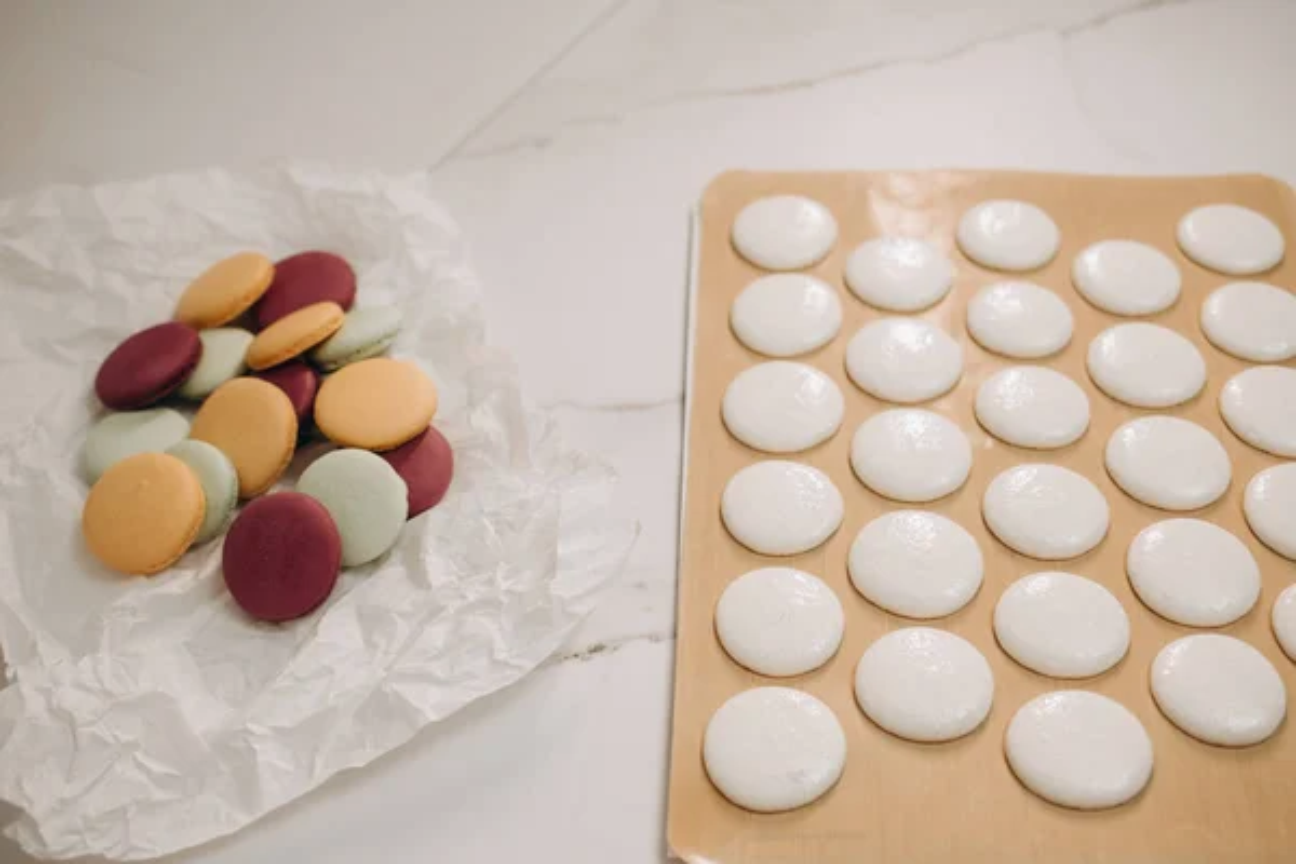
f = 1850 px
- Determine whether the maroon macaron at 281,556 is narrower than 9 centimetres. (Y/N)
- Y.
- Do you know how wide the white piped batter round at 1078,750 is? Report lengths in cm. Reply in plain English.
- Side to side, the width of the white piped batter round at 1078,750 is about 4.6 centimetres.
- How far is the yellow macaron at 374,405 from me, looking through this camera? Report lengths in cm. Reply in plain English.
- The depth of the yellow macaron at 374,405 is 66.4 centimetres.
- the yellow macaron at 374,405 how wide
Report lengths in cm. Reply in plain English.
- In reality, the yellow macaron at 374,405 is 4.3 centimetres wide.
